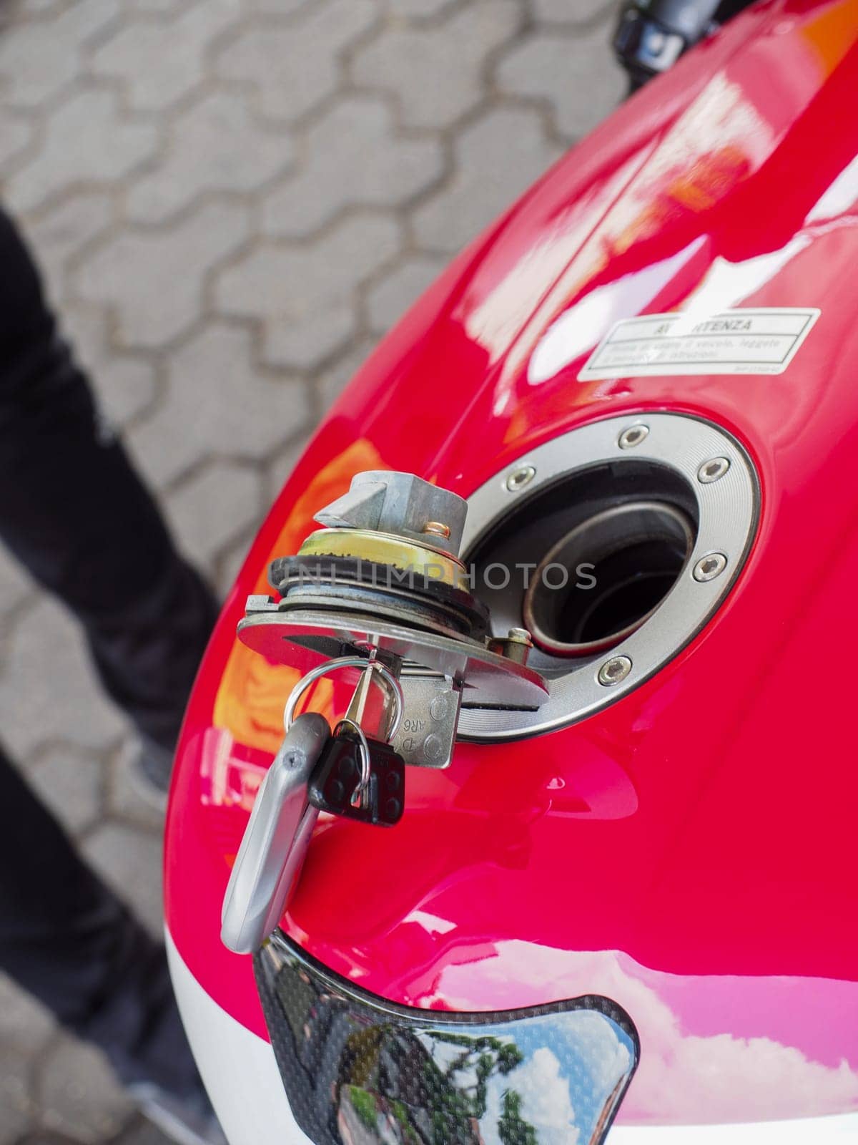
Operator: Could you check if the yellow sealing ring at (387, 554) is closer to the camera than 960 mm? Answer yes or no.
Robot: Yes
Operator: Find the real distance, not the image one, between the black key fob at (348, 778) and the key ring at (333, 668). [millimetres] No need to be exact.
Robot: 35 mm
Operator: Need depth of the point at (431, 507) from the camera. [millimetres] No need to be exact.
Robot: 521 mm
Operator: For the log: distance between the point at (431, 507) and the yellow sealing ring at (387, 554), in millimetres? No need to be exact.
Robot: 38 mm
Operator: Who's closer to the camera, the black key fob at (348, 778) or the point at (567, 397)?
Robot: The black key fob at (348, 778)
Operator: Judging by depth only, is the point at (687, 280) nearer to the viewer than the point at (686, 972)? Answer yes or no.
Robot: No
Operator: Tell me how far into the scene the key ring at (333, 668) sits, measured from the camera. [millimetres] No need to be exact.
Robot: 513 mm
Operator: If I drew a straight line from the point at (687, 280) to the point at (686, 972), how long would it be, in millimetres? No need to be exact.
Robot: 230 mm
